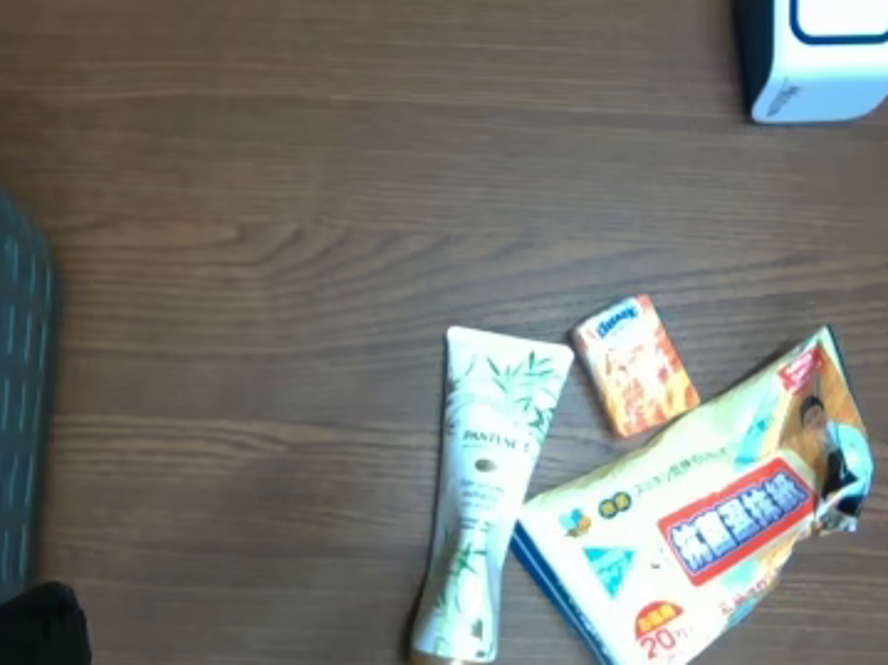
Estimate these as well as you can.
Let's figure out how wide the orange box is.
=> Approx. 5.2 cm
What's the real length of the orange box, longest dimension?
=> Approx. 7.6 cm
